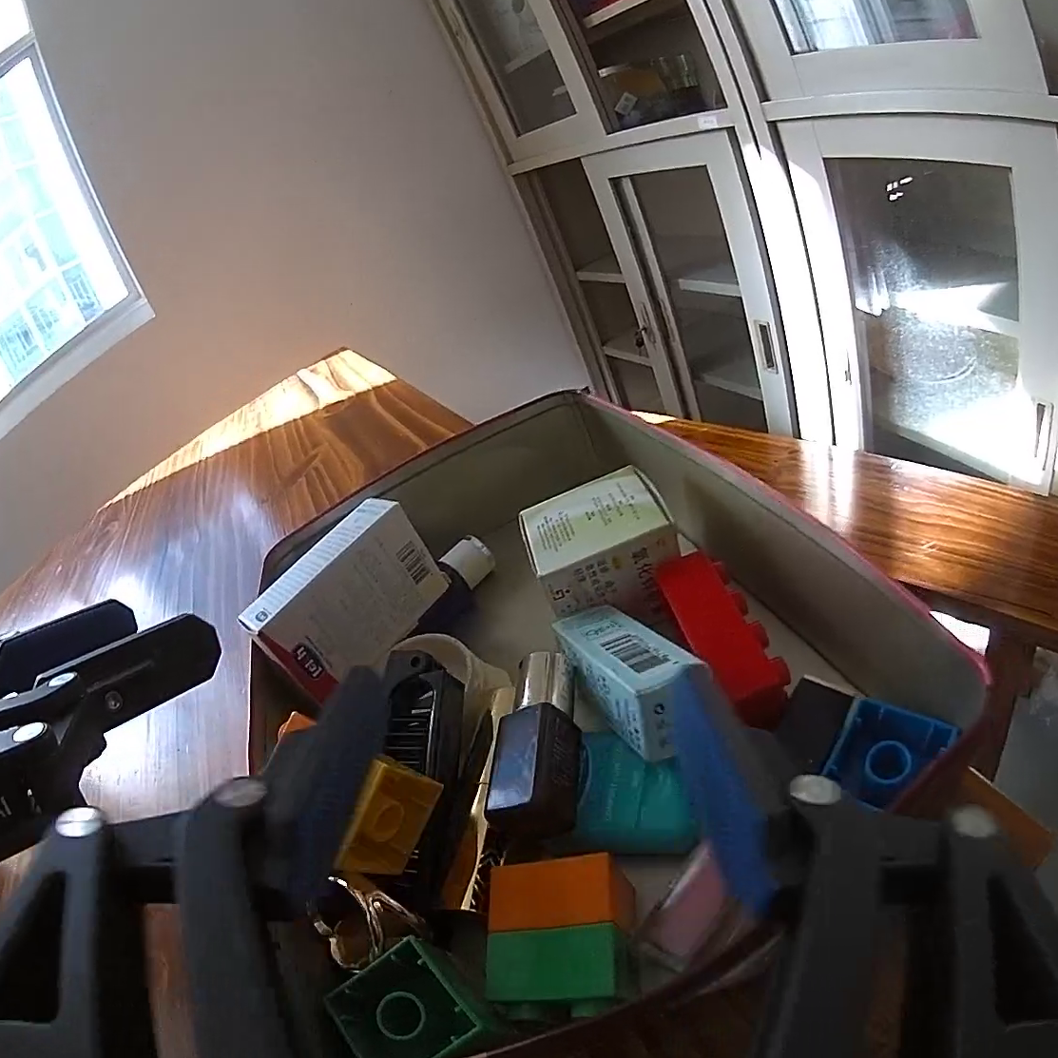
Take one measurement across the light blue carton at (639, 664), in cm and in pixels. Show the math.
Actual span ≈ 2.9 cm
Endpoints: (598, 706), (666, 638)
Span in the image = √((666 − 598)² + (706 − 638)²) = 96 px
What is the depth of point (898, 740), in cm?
13.0
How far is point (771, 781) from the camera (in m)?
0.075
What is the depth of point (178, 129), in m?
0.975
